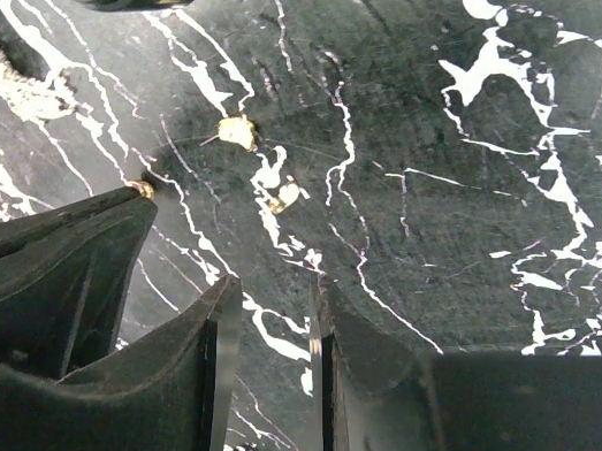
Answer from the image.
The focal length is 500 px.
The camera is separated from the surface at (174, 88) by 179 mm.
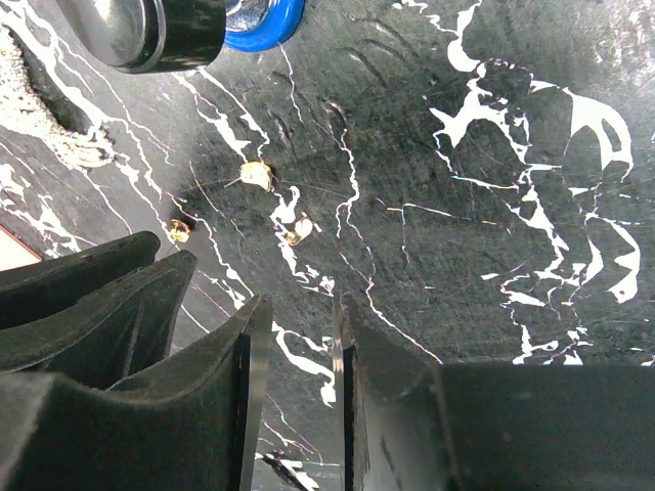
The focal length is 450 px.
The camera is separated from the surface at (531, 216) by 151 mm.
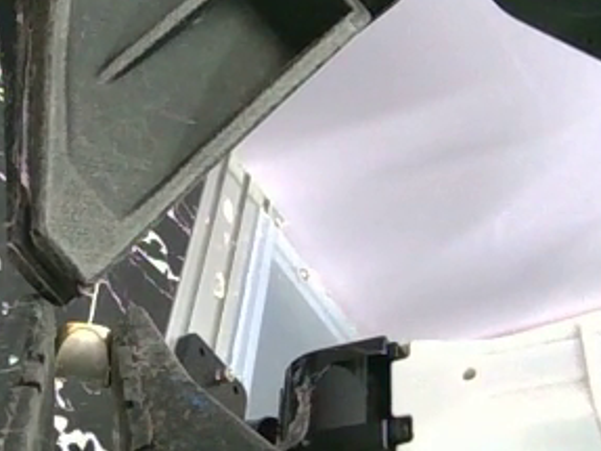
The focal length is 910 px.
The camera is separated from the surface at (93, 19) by 153 mm.
